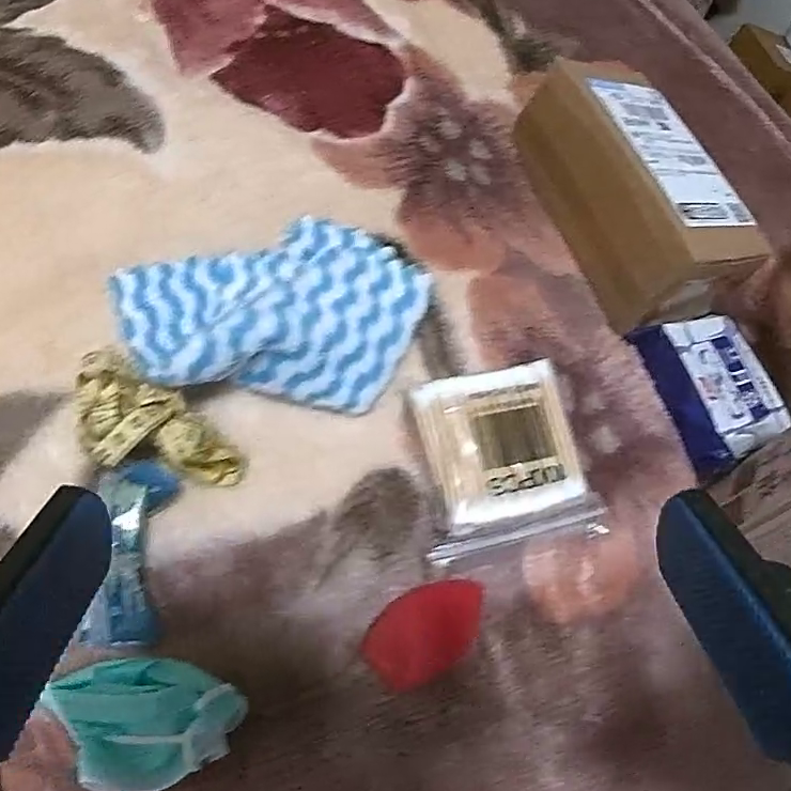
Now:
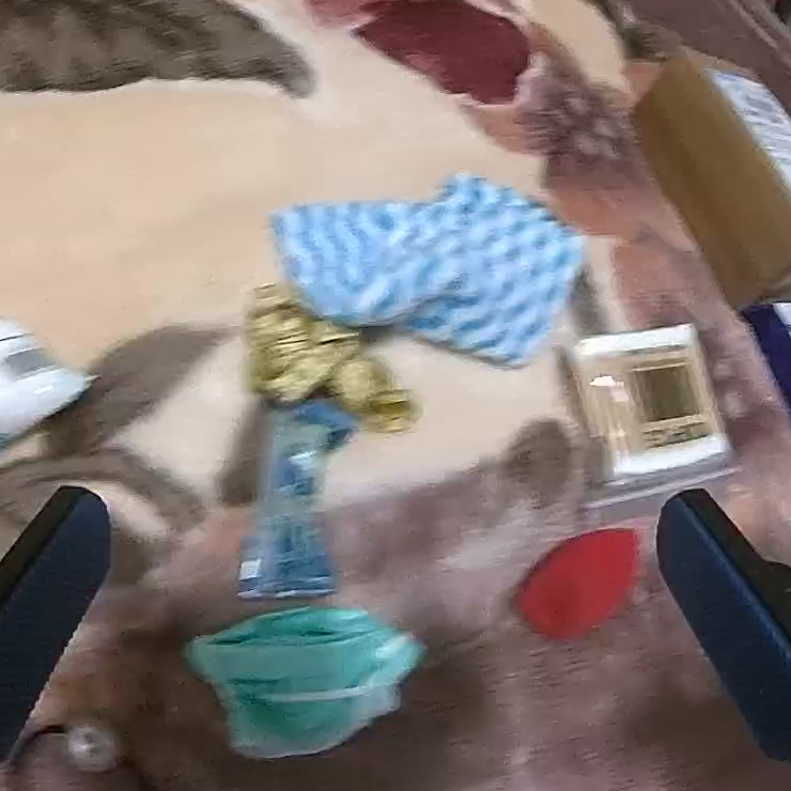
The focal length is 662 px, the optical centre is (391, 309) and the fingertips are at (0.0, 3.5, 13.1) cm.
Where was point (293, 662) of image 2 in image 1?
[127, 708]
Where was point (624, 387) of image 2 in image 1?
[468, 432]
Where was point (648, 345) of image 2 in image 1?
[495, 387]
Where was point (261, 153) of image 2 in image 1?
[109, 212]
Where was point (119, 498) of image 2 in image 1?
out of view
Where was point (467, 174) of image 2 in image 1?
[312, 217]
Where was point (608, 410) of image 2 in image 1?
[450, 457]
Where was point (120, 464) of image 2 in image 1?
out of view
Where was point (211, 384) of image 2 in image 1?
[50, 446]
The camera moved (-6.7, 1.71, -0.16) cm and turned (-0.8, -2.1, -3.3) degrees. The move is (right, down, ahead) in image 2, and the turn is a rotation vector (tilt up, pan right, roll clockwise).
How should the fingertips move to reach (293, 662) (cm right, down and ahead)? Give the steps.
In image 1: (127, 708)
Lens distortion: too large to triangulate
Depth ≈ 21.0 cm
Right of the camera ≈ -3.5 cm
Down from the camera ≈ 12.6 cm
Offset = (right, down, depth) − fingertips = (-3.5, 12.6, 21.0) − (0.0, 3.5, 13.1) = (-3.5, 9.1, 7.9) cm
Would the fingertips close on that exact spot? no
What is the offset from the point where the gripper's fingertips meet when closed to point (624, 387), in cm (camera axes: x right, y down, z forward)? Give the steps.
In image 1: (468, 432)
Lens distortion: too large to triangulate
Depth ≈ 29.1 cm
Right of the camera ≈ 10.8 cm
Down from the camera ≈ 3.6 cm
Offset = (right, down, depth) − fingertips = (10.8, 3.6, 29.1) − (0.0, 3.5, 13.1) = (10.8, 0.1, 16.0) cm
Would the fingertips close on that exact spot? no
